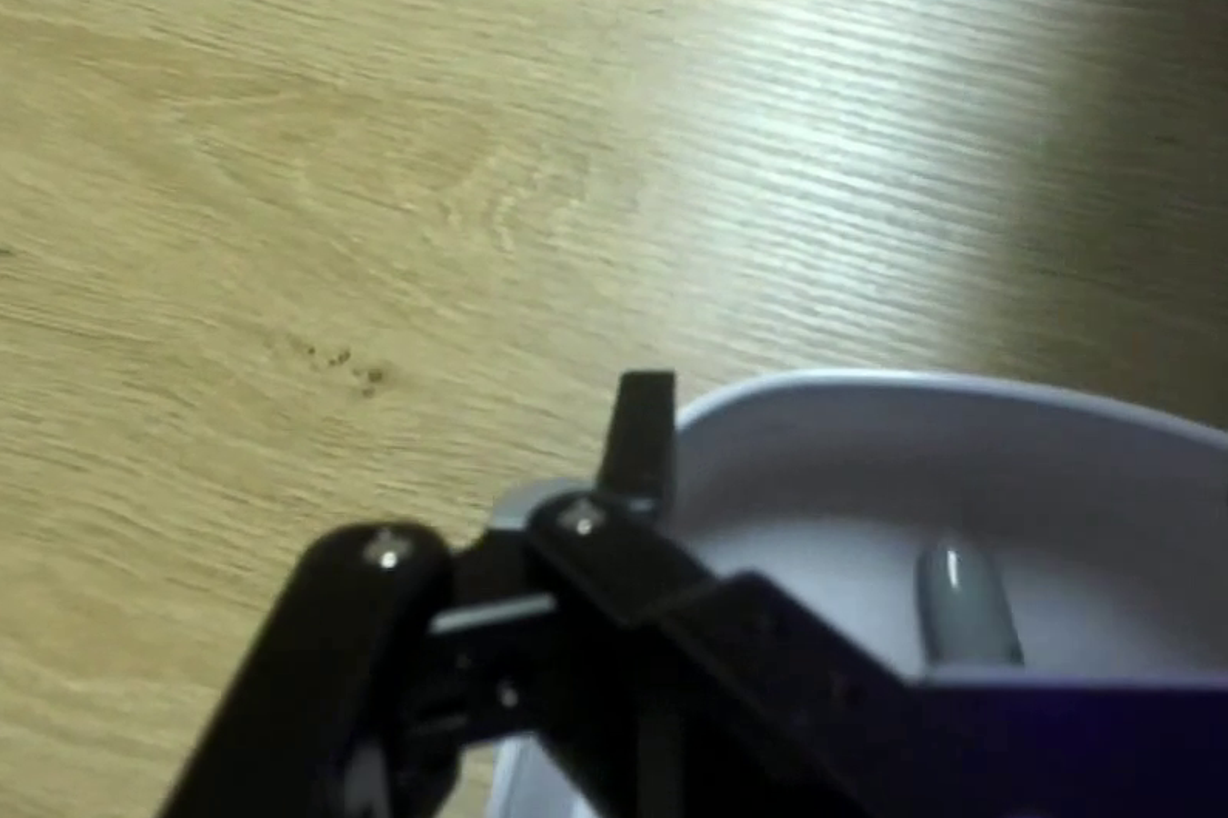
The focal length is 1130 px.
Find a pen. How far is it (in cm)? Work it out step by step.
Position in the image: (966, 605)
Edge pixels: (918, 617), (1004, 594)
Size in the image = sqrt((1004 - 918)**2 + (617 - 594)**2) = 89 px
Actual size ~ 2.0 cm
Distance = focal length * actual size / size in the image = 1130 * 2.0 / 89 = 25.4 cm
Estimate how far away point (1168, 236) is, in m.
0.29
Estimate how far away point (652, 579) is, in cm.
10.6
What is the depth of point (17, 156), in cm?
30.6
